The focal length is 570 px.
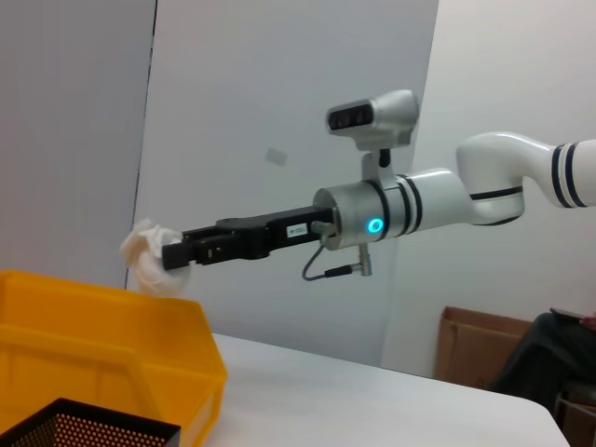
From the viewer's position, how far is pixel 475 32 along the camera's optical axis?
2.576 m

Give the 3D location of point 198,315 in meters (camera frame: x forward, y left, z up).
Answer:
(0.500, 0.082, -0.078)

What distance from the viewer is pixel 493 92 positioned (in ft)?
8.581

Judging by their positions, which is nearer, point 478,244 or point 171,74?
point 171,74

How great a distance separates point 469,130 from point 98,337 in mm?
2421

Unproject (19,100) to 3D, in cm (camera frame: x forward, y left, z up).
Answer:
(57.1, 27.1, 12.6)

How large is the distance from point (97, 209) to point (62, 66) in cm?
19.4

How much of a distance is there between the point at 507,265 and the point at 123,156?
2.452 m

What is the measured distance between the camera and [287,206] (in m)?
0.850

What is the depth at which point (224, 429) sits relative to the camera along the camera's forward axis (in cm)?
53.8

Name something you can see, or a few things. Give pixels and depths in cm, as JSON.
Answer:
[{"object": "paper ball", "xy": [149, 259], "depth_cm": 47.5}]

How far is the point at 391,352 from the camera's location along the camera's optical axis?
115.39 inches

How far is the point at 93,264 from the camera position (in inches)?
30.04

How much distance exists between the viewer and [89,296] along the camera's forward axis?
50.8 cm

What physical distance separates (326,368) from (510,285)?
2364 mm

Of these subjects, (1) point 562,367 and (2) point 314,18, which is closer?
(2) point 314,18

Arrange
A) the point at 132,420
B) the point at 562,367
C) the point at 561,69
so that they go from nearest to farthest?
1. the point at 132,420
2. the point at 562,367
3. the point at 561,69

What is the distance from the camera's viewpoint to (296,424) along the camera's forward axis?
0.569 m
